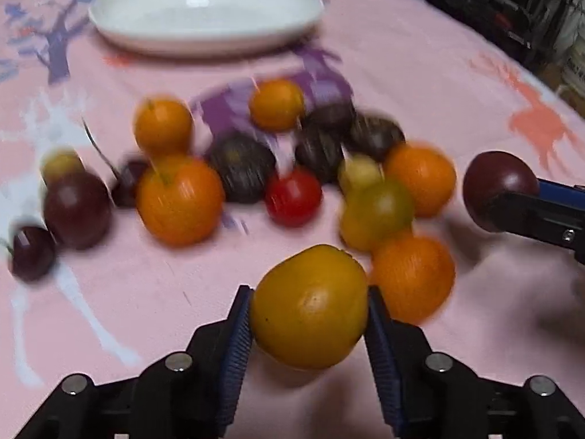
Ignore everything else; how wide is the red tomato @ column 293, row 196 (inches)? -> Close to 1.2 in.
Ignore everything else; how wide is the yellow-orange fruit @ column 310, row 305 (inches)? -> Close to 1.4 in.
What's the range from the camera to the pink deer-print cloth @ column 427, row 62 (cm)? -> Depth: 35.6 cm.
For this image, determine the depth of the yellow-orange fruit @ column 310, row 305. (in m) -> About 0.097 m.
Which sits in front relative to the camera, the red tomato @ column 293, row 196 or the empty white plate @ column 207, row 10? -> The nearer one is the red tomato.
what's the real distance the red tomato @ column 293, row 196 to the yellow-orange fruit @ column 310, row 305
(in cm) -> Around 8.4 cm.
